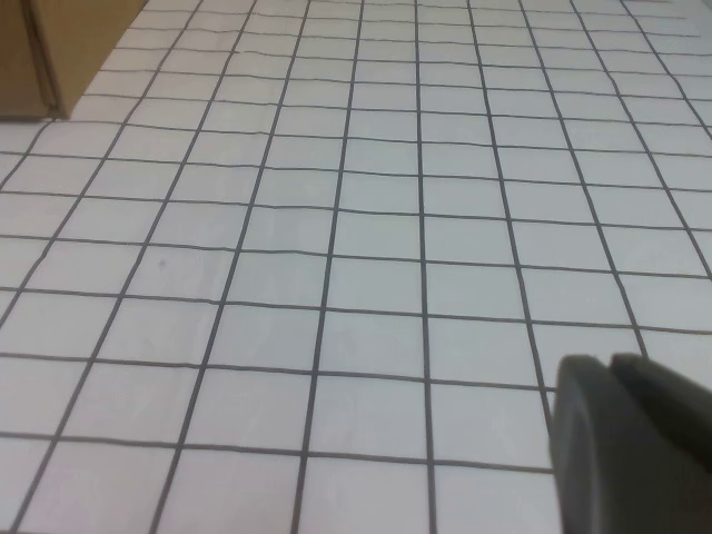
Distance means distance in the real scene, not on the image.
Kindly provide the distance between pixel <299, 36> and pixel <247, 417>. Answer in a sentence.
Measured point to point, pixel <299, 36> and pixel <247, 417> are 38.8 centimetres apart.

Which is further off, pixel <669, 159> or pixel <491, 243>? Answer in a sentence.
Of pixel <669, 159> and pixel <491, 243>, the one farther from the camera is pixel <669, 159>.

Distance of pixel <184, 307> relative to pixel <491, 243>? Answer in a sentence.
distance from pixel <491, 243> to pixel <184, 307> is roughly 16.2 centimetres

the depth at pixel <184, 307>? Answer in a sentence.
The camera is separated from pixel <184, 307> by 31.7 centimetres.

